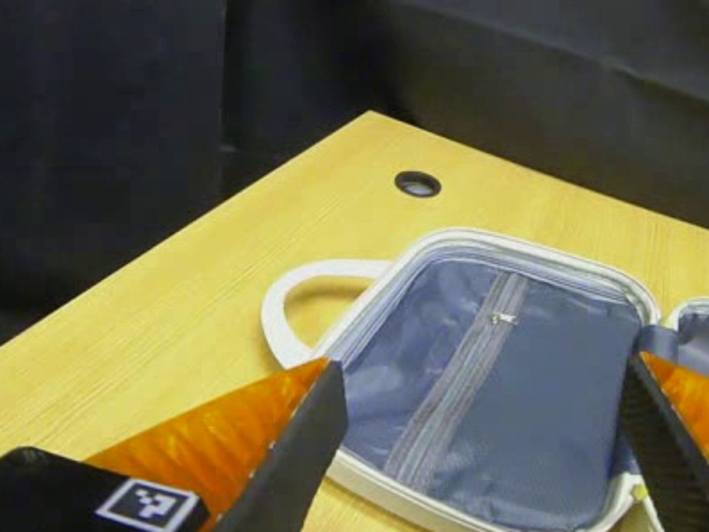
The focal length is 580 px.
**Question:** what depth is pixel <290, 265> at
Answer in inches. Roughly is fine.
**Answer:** 20 inches or so.

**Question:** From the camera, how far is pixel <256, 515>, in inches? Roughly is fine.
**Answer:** About 4 inches from the camera.

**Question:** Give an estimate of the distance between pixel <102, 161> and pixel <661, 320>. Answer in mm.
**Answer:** Roughly 766 millimetres.

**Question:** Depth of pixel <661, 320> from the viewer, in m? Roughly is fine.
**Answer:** Roughly 0.40 metres from the viewpoint.

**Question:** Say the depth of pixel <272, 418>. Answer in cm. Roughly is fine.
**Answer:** Looks like 13 centimetres.

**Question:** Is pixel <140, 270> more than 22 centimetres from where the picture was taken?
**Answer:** yes

